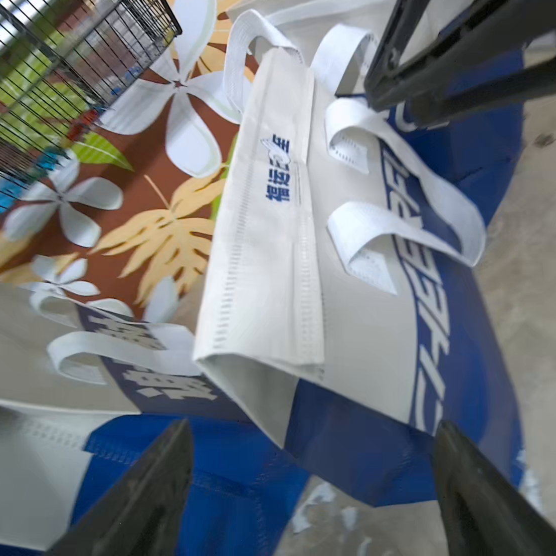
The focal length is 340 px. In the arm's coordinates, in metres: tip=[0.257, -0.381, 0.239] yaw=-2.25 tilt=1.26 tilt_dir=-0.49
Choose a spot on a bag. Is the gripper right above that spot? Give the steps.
Bag: pixel (345, 337)
Going straight down, the gripper lands at: (472, 526)
Offset right in the image ≈ 0.011 m, after correcting for the viewing angle (in raw pixels, the point is left of the landing spot)
Offset up in the image ≈ 0.028 m
Image right, in the arm's axes = (cos(yaw), sin(yaw)) = (cos(-2.25), sin(-2.25)) = (-0.628, -0.778)
Image up, in the arm's axes = (-sin(yaw), cos(yaw)) = (0.778, -0.628)
Move = offset right * image right + offset up * image up = 0.011 * (-0.628, -0.778) + 0.028 * (0.778, -0.628) = (0.015, -0.026) m
New position = tip + move = (0.257, -0.381) + (0.015, -0.026) = (0.272, -0.407) m
Distance to move = sqrt(0.015^2 + (-0.026)^2) = 0.030 m
Lined up (within 0.02 m)? 0.030 >= 0.02, so no
